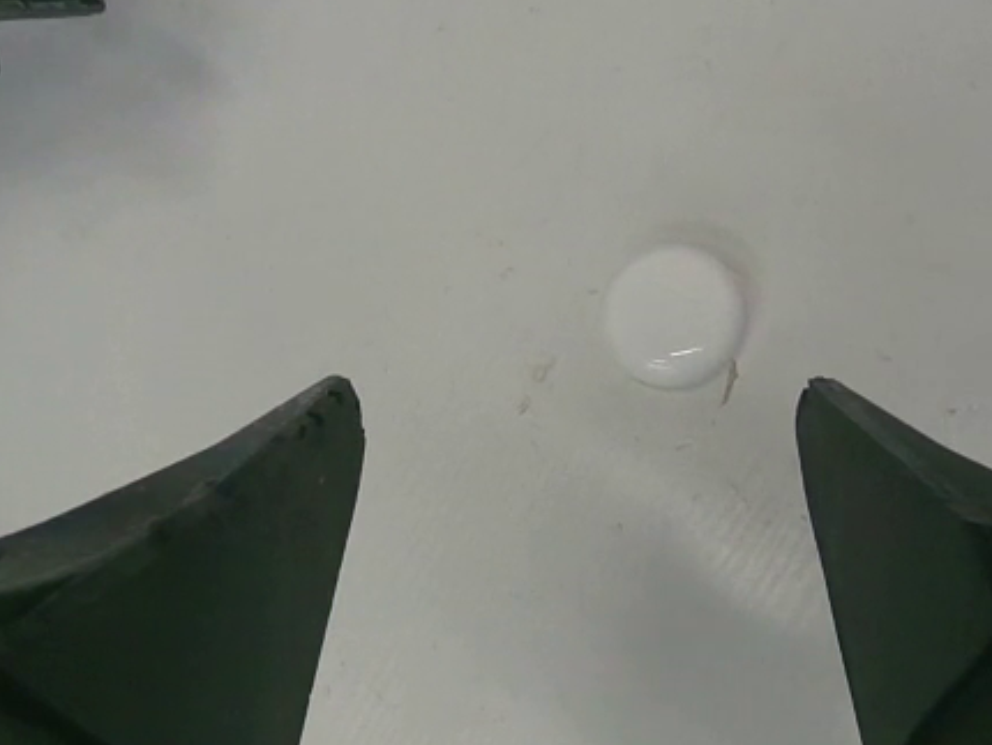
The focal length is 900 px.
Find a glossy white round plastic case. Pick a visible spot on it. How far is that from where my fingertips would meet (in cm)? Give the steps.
Where the fingertips would meet: pixel (580, 399), depth ≈ 14.9 cm
Glossy white round plastic case: pixel (674, 317), depth ≈ 30.5 cm
Forward = object depth − fingertip depth = 30.5 − 14.9 = 15.6 cm
Right of the fingertips ≈ 3.0 cm
Down from the fingertips ≈ -0.9 cm
Straight-line distance = √(forward² + right² + down²) = √(15.6² + 3.0² + (-0.9)²) = 15.9 cm
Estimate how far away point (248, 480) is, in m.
0.100
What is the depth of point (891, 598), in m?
0.106
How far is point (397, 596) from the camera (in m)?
0.311
